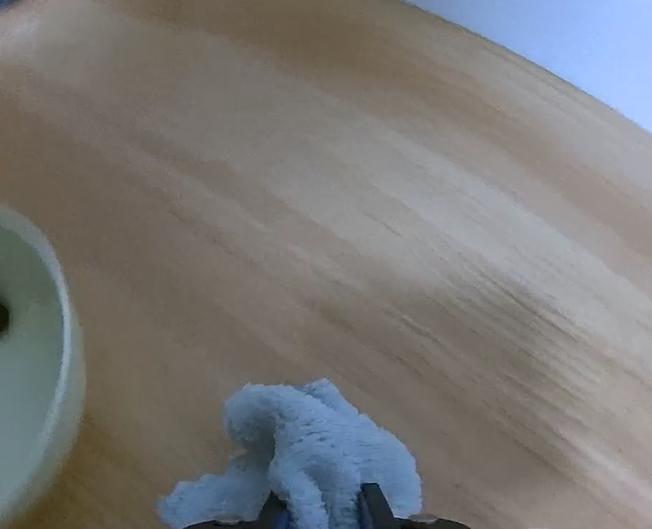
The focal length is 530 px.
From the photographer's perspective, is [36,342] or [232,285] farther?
[232,285]

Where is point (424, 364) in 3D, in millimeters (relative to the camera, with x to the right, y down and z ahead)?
(47, 46, 249)

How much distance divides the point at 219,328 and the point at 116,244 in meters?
0.082

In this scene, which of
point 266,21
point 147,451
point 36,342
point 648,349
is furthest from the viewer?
point 266,21

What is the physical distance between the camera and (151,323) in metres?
0.258

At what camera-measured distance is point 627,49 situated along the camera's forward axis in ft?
0.913

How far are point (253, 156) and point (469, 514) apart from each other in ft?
0.751

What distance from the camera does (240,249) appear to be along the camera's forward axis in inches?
11.10

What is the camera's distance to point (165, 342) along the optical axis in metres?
0.253

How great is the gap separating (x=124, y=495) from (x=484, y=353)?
0.598 feet

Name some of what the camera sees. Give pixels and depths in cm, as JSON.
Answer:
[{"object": "grey-blue fluffy cloth", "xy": [327, 454], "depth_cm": 12.7}]

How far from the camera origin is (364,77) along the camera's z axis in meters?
0.361

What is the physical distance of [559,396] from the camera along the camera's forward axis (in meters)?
0.242

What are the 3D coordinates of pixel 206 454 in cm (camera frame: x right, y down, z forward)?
(-5.3, 8.2, 22.3)

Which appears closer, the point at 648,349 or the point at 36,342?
the point at 36,342

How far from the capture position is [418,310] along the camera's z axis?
0.868 feet

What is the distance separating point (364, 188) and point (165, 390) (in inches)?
6.08

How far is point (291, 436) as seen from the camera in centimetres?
13.5
